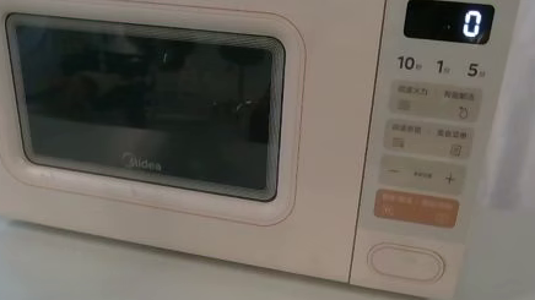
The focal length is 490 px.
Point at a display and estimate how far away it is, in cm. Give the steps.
Position in the image: (431, 20)
Edges: (406, 17), (491, 25)
Apparent span = sqrt((491 - 406)^2 + (25 - 17)^2) = 85 px
True span: about 5.2 cm
Depth = focal length * true span / apparent span = 490 * 5.2 / 85 = 30.0 cm
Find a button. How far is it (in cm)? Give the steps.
Position in the image: (422, 265)
Edges: (368, 255), (443, 269)
Apparent span = sqrt((443 - 368)^2 + (269 - 255)^2) = 76 px
True span: about 5.7 cm
Depth = focal length * true span / apparent span = 490 * 5.7 / 76 = 36.8 cm
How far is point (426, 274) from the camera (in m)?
0.370
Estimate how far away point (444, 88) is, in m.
0.317
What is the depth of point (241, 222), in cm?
38.9
